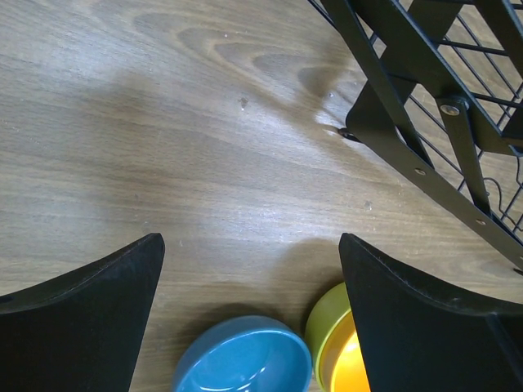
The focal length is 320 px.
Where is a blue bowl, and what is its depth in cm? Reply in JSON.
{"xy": [245, 358], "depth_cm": 28.7}
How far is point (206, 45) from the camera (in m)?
0.205
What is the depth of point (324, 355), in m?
0.250
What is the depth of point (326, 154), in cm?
26.3
